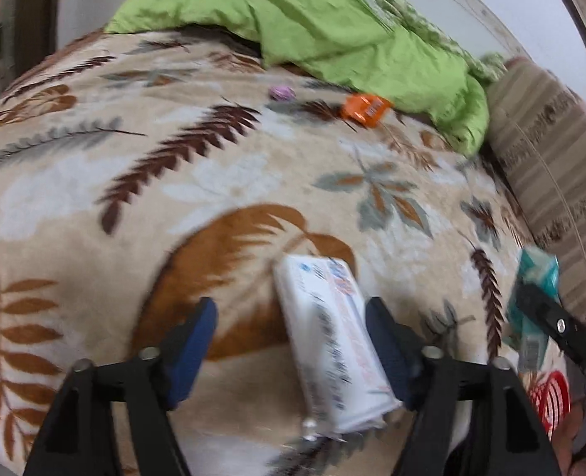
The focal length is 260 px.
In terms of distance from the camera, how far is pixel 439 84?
0.498 meters

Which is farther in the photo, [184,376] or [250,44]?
[250,44]

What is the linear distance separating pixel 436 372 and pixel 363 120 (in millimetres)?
405

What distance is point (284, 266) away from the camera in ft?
0.529

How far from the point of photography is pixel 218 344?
0.423ft

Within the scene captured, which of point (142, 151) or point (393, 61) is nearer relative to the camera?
point (142, 151)

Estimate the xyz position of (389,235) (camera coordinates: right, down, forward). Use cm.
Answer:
(9.7, -0.3, 24.6)

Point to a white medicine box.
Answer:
(330,344)

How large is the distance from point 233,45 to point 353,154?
0.389 m

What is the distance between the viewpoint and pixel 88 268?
121 millimetres

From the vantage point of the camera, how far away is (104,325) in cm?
10.8

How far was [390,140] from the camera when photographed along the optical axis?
0.406 m

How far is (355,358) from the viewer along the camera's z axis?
124 millimetres

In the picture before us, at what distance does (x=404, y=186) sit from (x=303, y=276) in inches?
9.36

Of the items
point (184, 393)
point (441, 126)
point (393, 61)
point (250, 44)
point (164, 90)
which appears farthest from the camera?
point (441, 126)

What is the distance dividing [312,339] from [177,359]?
0.079 meters

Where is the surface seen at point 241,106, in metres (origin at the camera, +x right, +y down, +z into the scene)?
(-0.067, -0.169, 0.293)

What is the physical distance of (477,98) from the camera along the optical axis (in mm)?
538
